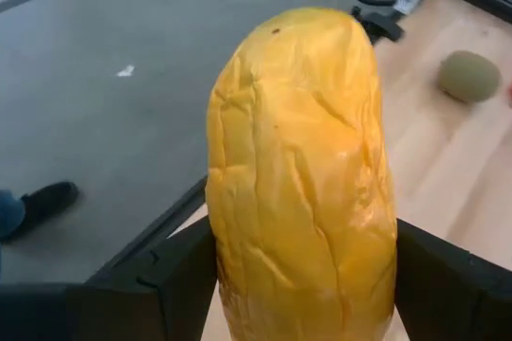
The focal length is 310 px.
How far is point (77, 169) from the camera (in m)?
1.200
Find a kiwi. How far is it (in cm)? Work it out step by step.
Position in the image: (469, 74)
Opposite edges: (442, 64), (496, 91)
Size in the image = sqrt((496 - 442)^2 + (91 - 64)^2) = 60 px
Physical size ≈ 6.8 cm
Depth = focal length * physical size / size in the image = 310 * 6.8 / 60 = 35.1 cm
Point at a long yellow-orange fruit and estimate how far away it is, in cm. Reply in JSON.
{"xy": [301, 192], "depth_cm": 7.4}
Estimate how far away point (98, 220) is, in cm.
112.0
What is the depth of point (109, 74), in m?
1.437
